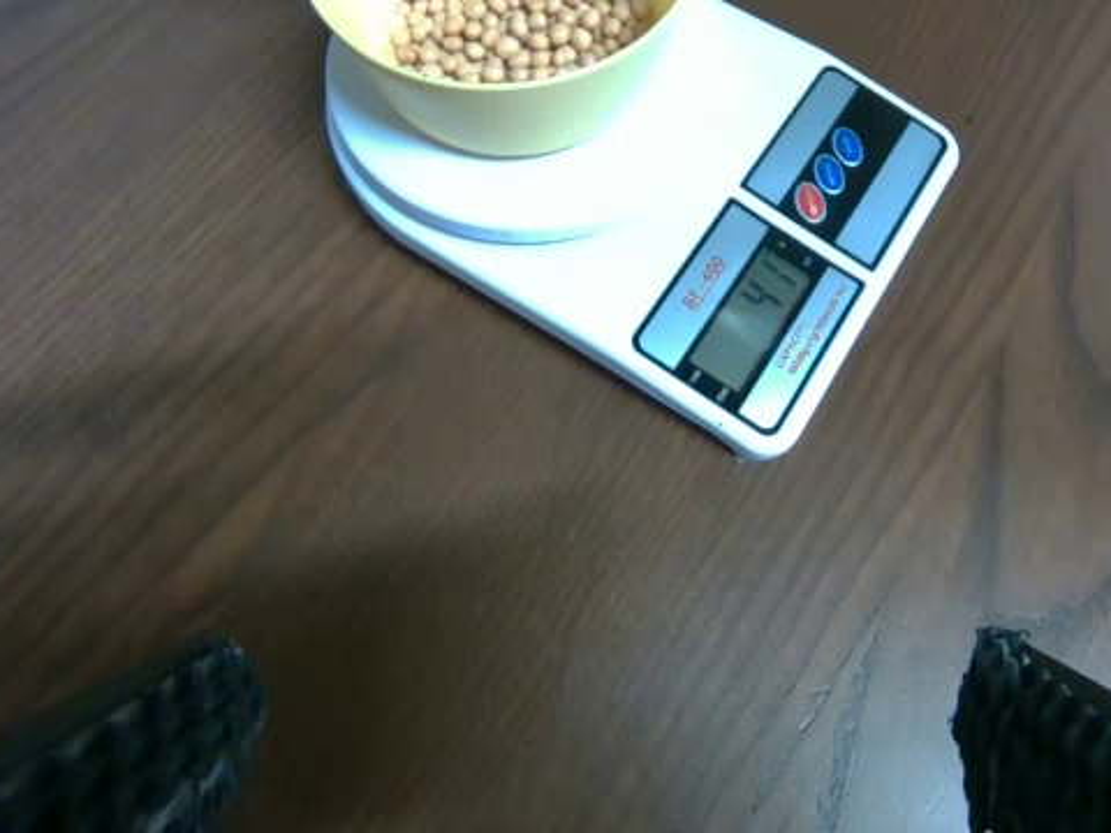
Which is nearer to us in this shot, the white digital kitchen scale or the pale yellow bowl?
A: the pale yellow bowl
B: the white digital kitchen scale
A
